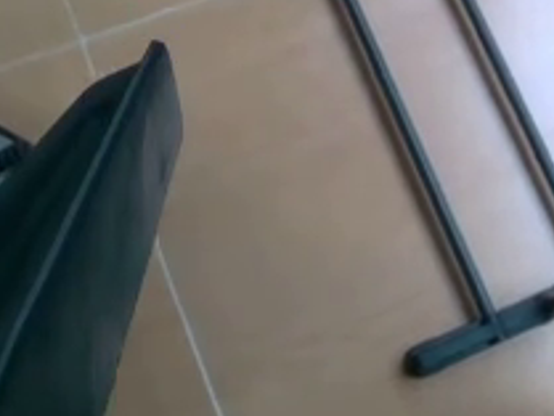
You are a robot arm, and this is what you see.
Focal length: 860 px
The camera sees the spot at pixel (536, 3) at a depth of 118.1 cm.
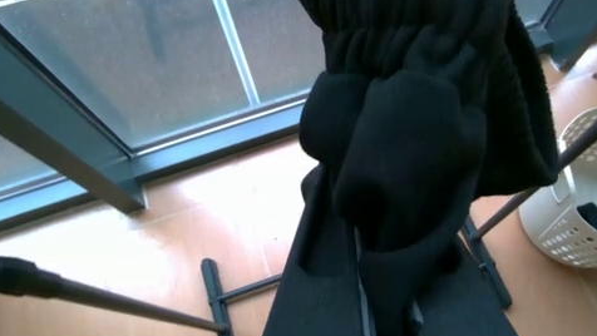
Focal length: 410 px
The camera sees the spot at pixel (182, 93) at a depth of 112.1 cm.
